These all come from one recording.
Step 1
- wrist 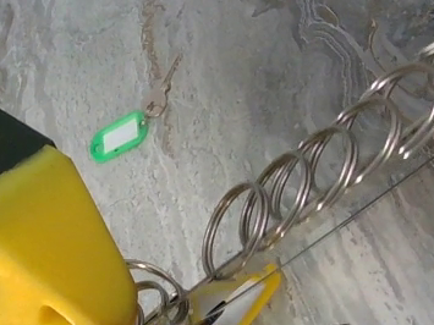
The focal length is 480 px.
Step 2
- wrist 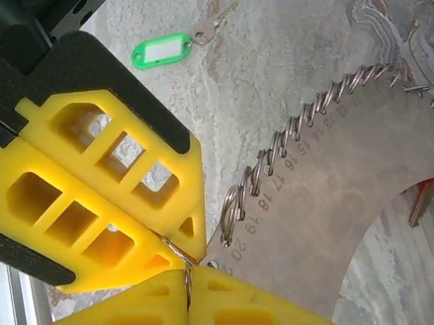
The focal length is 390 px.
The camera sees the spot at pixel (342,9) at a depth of 24.1 cm.
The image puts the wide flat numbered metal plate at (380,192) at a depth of 16.3 cm.
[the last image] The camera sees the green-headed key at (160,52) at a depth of 27.7 cm.
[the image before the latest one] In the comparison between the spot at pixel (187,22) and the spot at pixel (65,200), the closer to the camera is the spot at pixel (65,200).
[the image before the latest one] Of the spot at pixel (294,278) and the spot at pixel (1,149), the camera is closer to the spot at pixel (1,149).
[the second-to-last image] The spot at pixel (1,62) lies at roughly 41.0 cm from the camera.
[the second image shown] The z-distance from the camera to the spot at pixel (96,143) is 8.4 cm.
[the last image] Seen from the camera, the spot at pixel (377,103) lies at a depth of 16.8 cm.
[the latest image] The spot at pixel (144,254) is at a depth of 9.9 cm.
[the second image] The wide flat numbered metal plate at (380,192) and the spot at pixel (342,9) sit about 13.3 cm from each other.
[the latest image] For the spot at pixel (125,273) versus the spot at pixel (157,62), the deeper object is the spot at pixel (157,62).
